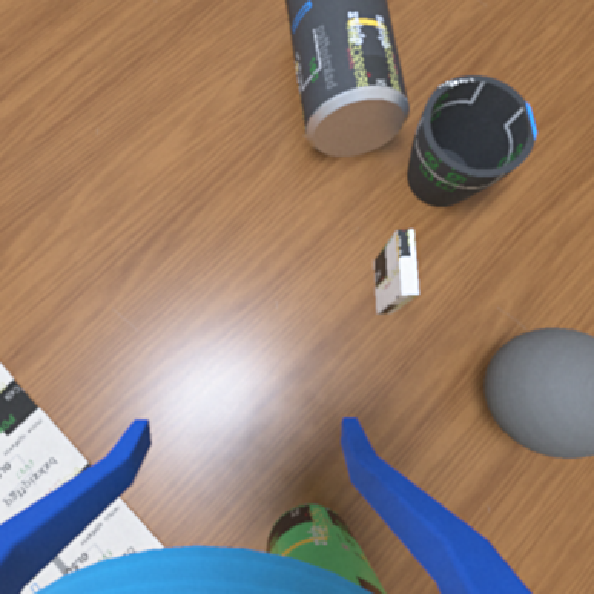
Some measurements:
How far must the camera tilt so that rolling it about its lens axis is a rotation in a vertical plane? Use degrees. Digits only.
76
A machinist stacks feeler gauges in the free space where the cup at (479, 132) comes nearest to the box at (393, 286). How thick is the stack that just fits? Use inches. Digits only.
1.7
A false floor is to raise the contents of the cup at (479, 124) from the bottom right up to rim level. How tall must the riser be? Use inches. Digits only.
2.1
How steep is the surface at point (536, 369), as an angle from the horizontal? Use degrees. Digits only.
49
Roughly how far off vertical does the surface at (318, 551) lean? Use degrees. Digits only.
0
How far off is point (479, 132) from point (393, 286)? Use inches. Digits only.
5.1
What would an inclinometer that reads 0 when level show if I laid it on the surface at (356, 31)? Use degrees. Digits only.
1
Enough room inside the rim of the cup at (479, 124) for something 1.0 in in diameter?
yes
